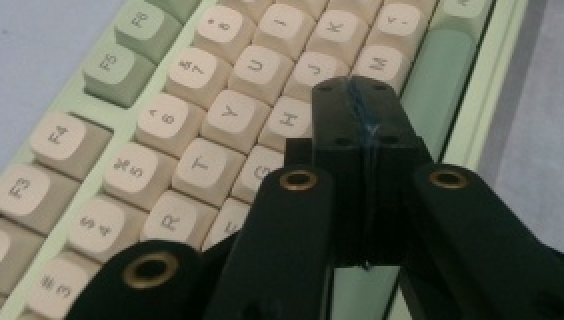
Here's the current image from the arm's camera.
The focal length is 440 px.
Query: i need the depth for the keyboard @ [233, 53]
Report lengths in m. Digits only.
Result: 0.150
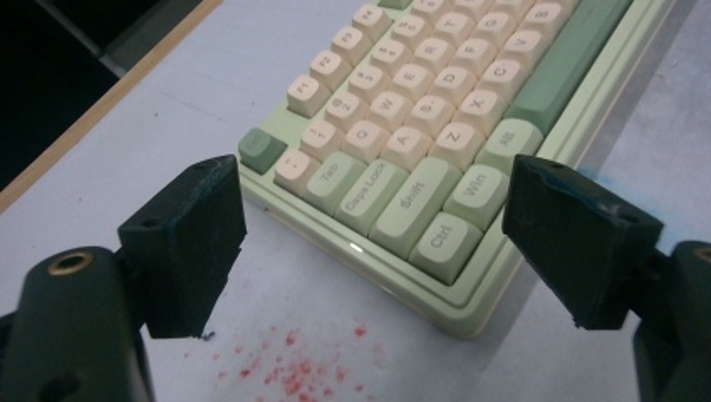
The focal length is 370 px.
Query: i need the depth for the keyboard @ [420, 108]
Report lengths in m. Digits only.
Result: 0.159
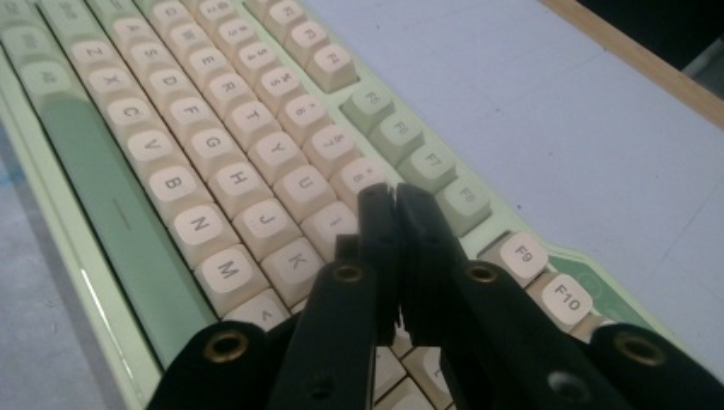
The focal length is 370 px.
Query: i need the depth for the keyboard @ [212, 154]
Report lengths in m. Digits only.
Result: 0.135
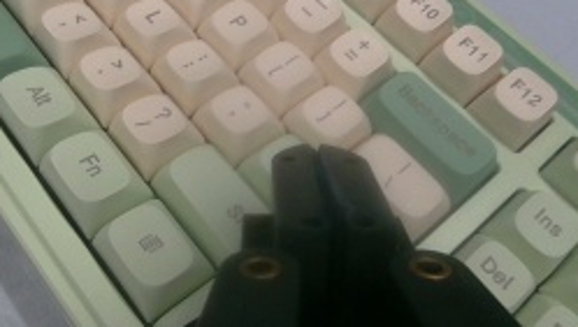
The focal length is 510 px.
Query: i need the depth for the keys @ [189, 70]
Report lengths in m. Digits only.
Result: 0.130
